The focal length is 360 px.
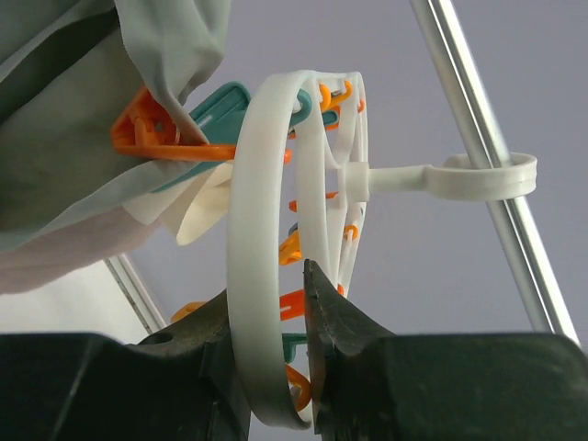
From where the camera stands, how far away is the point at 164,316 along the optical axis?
0.67m

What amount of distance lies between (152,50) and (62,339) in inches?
3.26

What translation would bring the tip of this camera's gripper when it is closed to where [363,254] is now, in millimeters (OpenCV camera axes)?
(100, 24, 360)

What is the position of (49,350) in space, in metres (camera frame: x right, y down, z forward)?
(-0.023, 0.012, 0.033)

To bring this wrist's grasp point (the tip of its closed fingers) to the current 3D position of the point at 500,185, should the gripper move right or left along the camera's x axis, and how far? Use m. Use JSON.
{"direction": "right", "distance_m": 0.109}

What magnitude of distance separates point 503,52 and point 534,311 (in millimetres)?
308

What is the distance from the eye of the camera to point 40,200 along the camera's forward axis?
0.479ft

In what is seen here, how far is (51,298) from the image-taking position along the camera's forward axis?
49.8cm

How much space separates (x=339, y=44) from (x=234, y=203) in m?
0.39

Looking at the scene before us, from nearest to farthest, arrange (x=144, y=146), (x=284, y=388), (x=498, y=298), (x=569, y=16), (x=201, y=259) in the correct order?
(x=284, y=388) < (x=144, y=146) < (x=569, y=16) < (x=498, y=298) < (x=201, y=259)

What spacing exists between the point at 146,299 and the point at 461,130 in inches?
23.24

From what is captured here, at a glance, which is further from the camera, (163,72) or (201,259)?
(201,259)

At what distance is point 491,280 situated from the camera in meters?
0.48

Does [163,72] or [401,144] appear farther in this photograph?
[401,144]

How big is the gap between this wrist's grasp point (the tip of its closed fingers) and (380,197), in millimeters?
345

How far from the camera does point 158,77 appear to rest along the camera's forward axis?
0.316ft

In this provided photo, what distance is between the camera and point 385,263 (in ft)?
1.66

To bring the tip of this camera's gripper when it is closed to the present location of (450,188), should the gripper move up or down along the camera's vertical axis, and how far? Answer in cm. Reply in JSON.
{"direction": "up", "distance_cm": 3.8}

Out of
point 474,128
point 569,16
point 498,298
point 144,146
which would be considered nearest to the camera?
point 144,146

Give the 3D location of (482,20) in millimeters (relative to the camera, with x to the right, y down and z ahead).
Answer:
(198, -214, 380)

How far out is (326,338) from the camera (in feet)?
0.24

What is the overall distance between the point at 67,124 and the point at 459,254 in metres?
0.46

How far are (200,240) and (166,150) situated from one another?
1.625 feet

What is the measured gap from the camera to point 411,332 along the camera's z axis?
537 mm

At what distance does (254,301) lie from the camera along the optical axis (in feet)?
0.27

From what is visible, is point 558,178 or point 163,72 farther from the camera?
point 558,178

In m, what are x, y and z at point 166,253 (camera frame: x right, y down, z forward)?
(-0.216, 0.050, 0.608)
